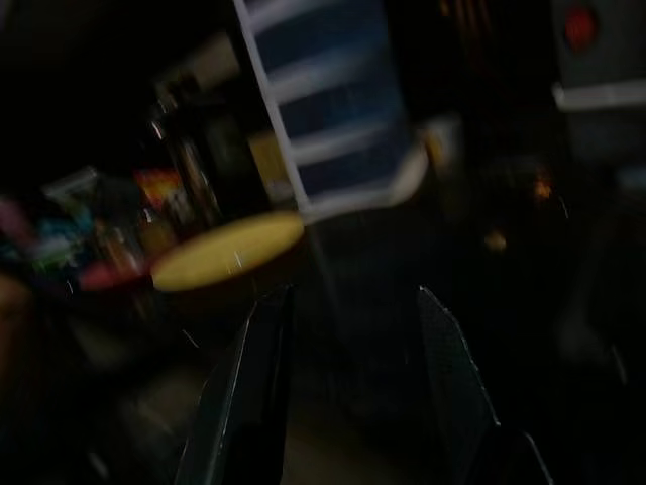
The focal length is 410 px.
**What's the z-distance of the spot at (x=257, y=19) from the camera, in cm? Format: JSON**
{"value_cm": 61.4}

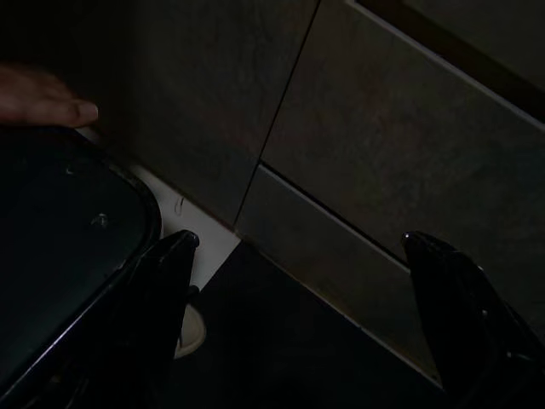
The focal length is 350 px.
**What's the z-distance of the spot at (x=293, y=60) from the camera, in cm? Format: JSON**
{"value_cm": 32.6}

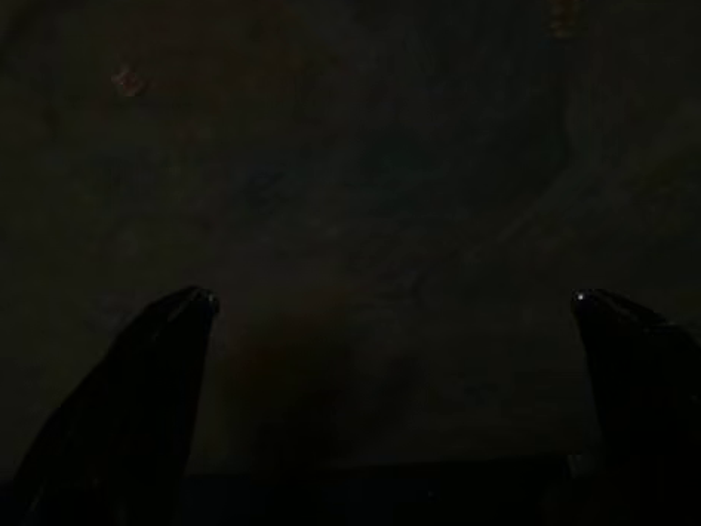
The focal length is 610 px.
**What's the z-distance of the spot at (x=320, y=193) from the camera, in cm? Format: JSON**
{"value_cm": 18.5}

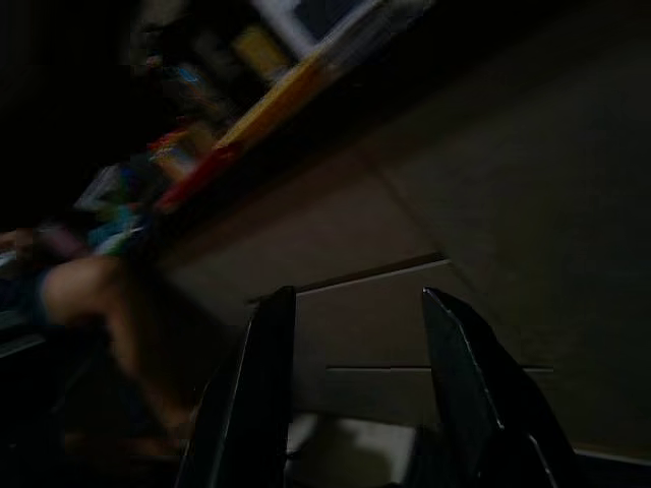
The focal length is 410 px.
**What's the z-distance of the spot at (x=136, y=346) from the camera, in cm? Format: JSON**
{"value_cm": 90.3}

